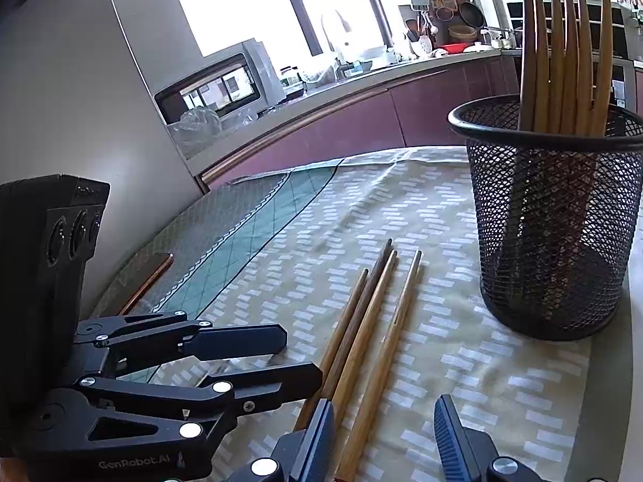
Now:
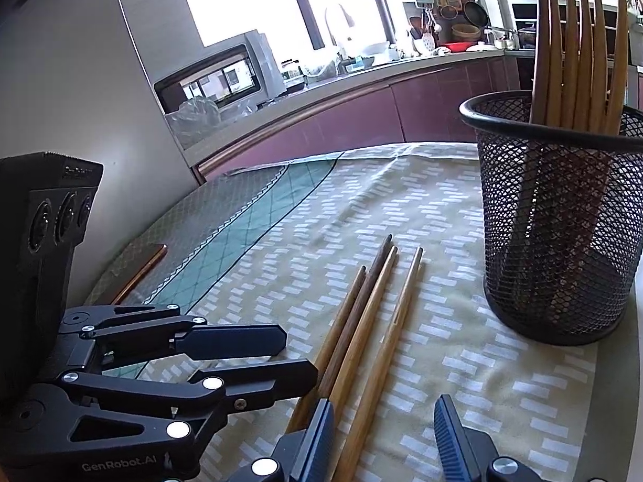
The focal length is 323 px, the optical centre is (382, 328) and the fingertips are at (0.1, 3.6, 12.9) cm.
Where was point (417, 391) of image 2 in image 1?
[417, 388]
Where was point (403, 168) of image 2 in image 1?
[402, 173]
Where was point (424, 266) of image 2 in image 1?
[422, 269]
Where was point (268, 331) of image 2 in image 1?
[269, 330]
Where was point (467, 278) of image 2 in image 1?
[464, 279]
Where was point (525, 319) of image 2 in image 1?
[520, 317]
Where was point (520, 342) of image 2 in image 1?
[515, 339]
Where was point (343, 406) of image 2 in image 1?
[346, 404]
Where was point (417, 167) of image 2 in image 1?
[416, 171]
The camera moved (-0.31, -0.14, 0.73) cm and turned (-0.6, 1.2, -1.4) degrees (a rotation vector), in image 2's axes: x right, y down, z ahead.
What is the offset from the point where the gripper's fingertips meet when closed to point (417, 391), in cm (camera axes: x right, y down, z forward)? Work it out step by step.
In image 1: (417, 388)
Lens distortion: small
Corrected for the turn = (417, 388) rotated by (0.6, -1.2, 1.4) degrees = (409, 385)
Disparity in x = 409 − 417 = -8 px, too small to triangulate
Depth ≈ 13.7 cm
Right of the camera = (x − centre x) × depth ÷ focal length = (417 − 382) × 13.7 ÷ 323 = 1.5 cm
Down from the camera = (y − centre y) × depth ÷ focal length = (391 − 328) × 13.7 ÷ 323 = 2.7 cm
Offset = (right, down, depth) − fingertips = (1.5, 2.7, 13.7) − (0.1, 3.6, 12.9) = (1.4, -0.9, 0.8) cm
Between the fingers? maybe
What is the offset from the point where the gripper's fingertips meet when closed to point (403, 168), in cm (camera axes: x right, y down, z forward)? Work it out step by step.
In image 1: (402, 173)
Lens distortion: too large to triangulate
Depth ≈ 27.8 cm
Right of the camera ≈ 2.0 cm
Down from the camera ≈ -15.1 cm
Offset = (right, down, depth) − fingertips = (2.0, -15.1, 27.8) − (0.1, 3.6, 12.9) = (1.9, -18.7, 14.9) cm
Between the fingers? no
